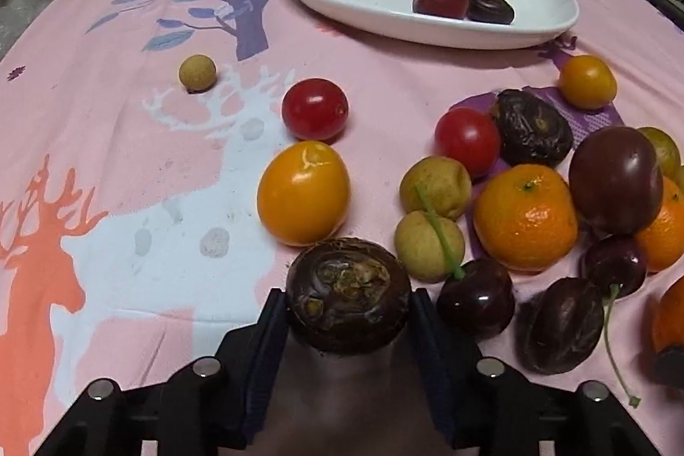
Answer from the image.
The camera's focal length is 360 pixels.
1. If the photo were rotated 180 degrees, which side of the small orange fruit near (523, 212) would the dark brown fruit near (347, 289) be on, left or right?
right
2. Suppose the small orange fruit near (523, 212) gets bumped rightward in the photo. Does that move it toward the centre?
no
